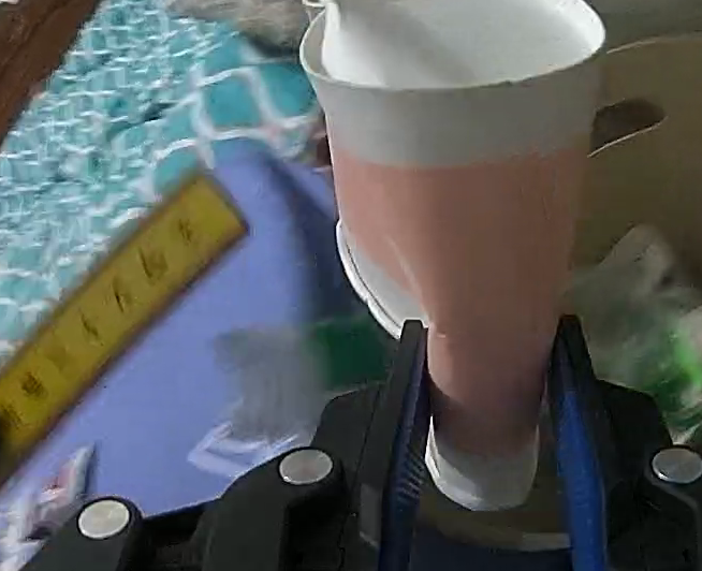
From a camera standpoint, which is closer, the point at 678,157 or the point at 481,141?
the point at 481,141

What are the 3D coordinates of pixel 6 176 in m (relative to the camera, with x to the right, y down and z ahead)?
(-1.149, -0.307, 1.957)

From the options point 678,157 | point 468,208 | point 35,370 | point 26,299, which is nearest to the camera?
point 468,208

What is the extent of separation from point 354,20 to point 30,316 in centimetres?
110.8

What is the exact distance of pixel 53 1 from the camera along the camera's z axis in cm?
203.4

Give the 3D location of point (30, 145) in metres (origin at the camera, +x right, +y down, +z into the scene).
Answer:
(-1.047, -0.401, 1.922)

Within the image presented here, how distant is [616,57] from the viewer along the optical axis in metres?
0.264

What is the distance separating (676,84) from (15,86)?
7.665 ft

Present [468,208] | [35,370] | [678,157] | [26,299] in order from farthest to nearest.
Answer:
1. [26,299]
2. [678,157]
3. [35,370]
4. [468,208]

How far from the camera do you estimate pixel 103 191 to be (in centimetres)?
112.3

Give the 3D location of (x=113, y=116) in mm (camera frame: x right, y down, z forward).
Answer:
(-571, -372, 1456)

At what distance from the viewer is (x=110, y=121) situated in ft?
4.766

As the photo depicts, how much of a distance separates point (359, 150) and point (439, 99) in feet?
0.056

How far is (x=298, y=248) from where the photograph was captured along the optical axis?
399mm

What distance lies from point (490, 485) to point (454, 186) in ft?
0.211

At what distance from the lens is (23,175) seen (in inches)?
74.43

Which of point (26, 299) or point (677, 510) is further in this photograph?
point (26, 299)

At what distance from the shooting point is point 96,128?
162.9 centimetres

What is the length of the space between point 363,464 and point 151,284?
0.293 feet

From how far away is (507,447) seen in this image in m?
0.118

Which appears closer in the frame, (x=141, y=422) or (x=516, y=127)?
(x=516, y=127)

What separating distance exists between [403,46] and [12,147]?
2.272 metres

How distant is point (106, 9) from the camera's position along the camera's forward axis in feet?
6.504
